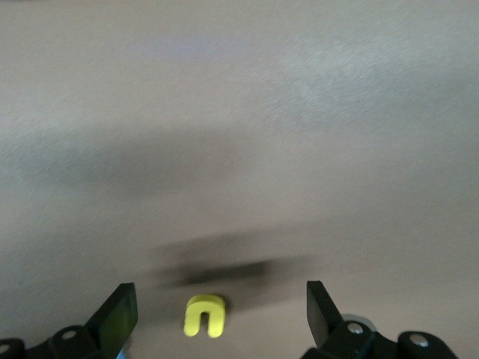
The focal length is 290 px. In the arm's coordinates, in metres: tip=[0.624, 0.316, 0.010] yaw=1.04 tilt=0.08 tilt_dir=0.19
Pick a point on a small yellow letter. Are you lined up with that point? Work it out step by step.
Small yellow letter: at (210, 304)
Where the gripper would land: (222, 274)
Offset right in the picture ≈ -0.007 m
Offset up in the picture ≈ -0.017 m
Picture right, in the arm's axes = (cos(yaw), sin(yaw)) = (cos(1.04), sin(1.04)) = (0.506, 0.862)
Picture up, in the arm's axes = (-sin(yaw), cos(yaw)) = (-0.862, 0.506)
Move = offset right · picture right + offset up · picture up = -0.007 · (0.506, 0.862) + (-0.017) · (-0.862, 0.506) = (0.011, -0.015) m
Target = tip + move = (0.624, 0.316) + (0.011, -0.015) = (0.635, 0.301) m
Length of the move = √(0.011² + (-0.015)²) = 0.019 m
Lined up (within 0.02 m)? 0.019 < 0.02, so yes
